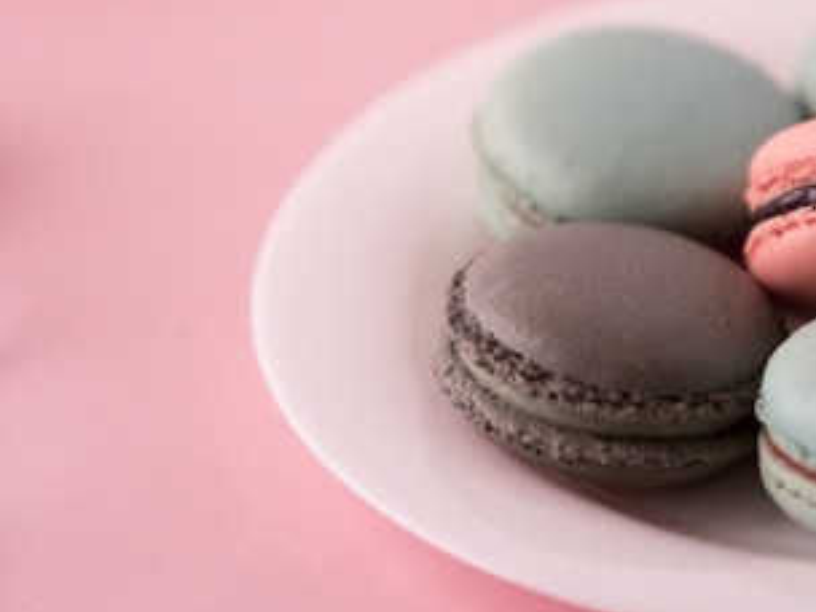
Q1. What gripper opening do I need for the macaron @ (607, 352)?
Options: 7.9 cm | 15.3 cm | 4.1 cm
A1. 4.1 cm

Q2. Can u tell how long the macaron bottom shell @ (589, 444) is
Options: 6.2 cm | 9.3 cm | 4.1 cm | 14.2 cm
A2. 4.1 cm

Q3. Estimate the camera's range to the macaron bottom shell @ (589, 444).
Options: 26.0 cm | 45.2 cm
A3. 45.2 cm

